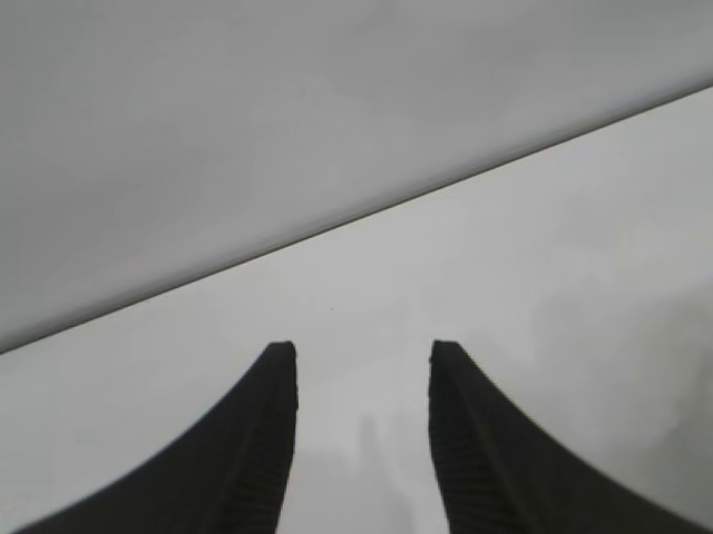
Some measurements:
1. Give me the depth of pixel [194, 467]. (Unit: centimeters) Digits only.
7.4
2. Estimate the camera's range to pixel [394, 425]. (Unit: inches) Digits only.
10.6
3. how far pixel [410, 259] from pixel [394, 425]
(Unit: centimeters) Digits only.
8.8
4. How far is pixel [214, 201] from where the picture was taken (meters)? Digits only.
0.280
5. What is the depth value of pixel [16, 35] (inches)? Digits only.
7.0
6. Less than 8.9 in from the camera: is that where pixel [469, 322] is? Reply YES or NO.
NO.
